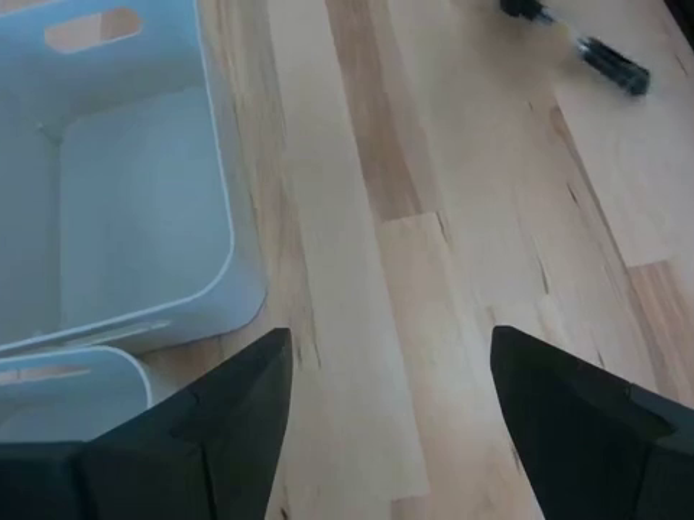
Of the spot at x=609, y=302 and the spot at x=242, y=136, the camera is farther from the spot at x=242, y=136.
The distance separating the spot at x=691, y=32 and the spot at x=339, y=230 is roughly 26.5 cm.
A straight line from the spot at x=609, y=302 to the spot at x=242, y=136 would be 24.7 cm long.
The real-world distance between the spot at x=327, y=68 and the spot at x=433, y=142 is approximately 9.5 cm.
Measured from the camera, the spot at x=339, y=230 is 28.4 cm away.
From the viewpoint of this photo, the spot at x=605, y=166 is 28.1 cm away.
The range from the camera to the spot at x=433, y=142 is 29.9 cm.
